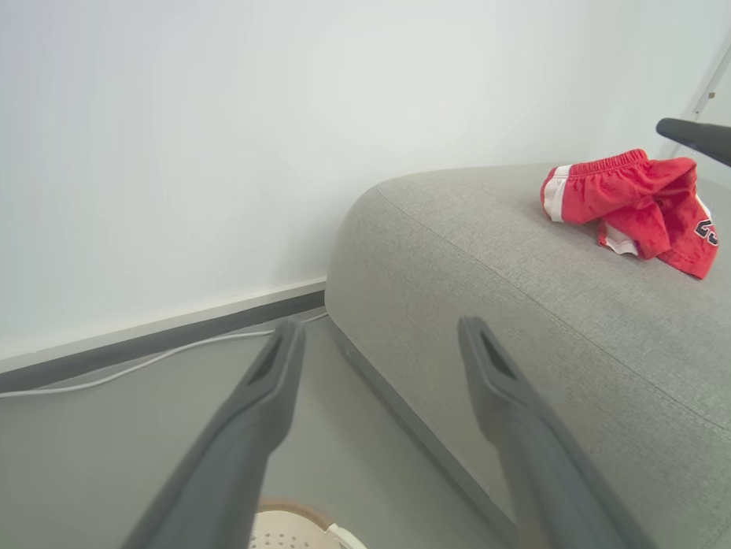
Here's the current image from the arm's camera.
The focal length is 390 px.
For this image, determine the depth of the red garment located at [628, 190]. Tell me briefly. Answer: The depth of the red garment located at [628, 190] is 0.398 m.
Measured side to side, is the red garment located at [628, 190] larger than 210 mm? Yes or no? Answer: no
